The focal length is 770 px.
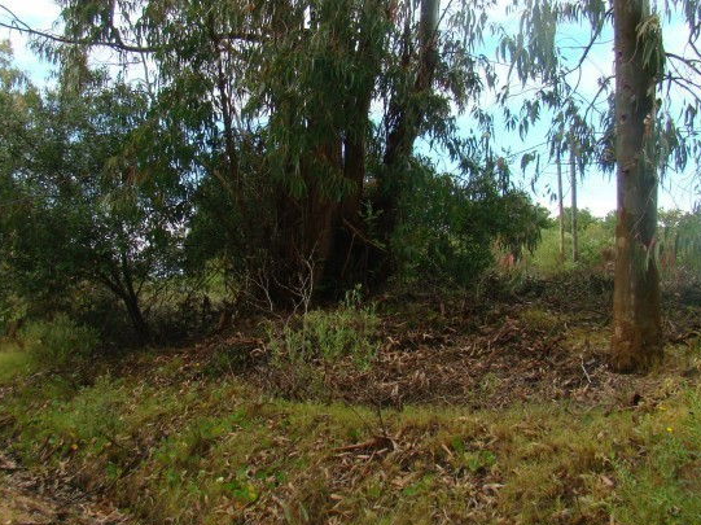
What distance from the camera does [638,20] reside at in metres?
7.83

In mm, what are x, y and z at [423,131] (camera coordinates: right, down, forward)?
(1081, -1962, 11527)

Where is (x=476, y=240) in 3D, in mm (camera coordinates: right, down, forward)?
(1944, -349, 12110)

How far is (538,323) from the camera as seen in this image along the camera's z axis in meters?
9.90

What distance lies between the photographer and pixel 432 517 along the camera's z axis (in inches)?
227

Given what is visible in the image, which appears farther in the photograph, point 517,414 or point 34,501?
point 34,501

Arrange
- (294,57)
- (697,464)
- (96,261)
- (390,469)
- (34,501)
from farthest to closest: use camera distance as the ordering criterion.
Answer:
(96,261), (294,57), (34,501), (390,469), (697,464)

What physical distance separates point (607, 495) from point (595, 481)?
0.17 metres

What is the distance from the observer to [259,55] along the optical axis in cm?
1043

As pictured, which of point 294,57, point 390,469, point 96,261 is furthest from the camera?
point 96,261

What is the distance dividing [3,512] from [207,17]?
7030 millimetres

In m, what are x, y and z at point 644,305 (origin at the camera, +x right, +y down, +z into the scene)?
(2.91, 0.42, 7.88)

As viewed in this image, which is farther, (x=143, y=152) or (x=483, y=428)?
(x=143, y=152)

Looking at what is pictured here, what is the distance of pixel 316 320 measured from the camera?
384 inches

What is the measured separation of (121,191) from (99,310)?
3.63 meters

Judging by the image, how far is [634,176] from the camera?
789 centimetres

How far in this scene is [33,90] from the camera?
13534 millimetres

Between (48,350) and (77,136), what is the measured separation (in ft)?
13.6

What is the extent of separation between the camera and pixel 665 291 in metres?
10.5

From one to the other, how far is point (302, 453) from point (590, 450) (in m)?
2.71

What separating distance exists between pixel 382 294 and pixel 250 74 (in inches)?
153

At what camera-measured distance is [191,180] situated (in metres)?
12.4

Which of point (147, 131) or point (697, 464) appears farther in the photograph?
point (147, 131)
